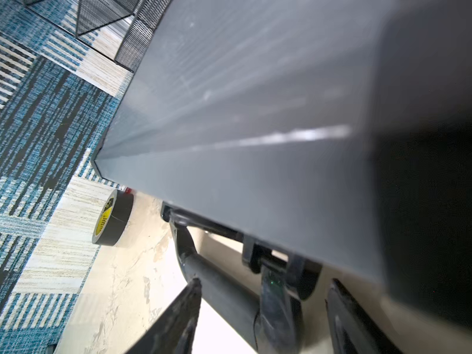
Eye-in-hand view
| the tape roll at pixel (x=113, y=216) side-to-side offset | left 29cm |
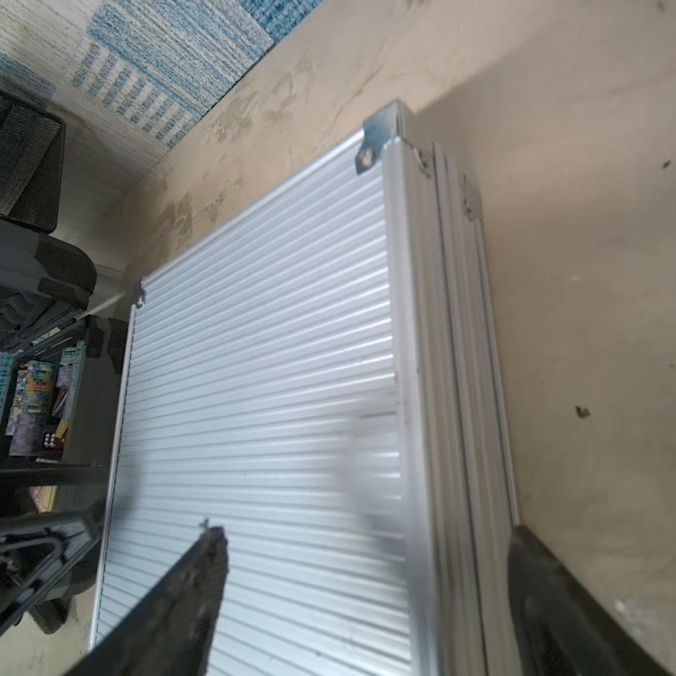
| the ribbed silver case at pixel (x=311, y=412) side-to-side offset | left 2cm |
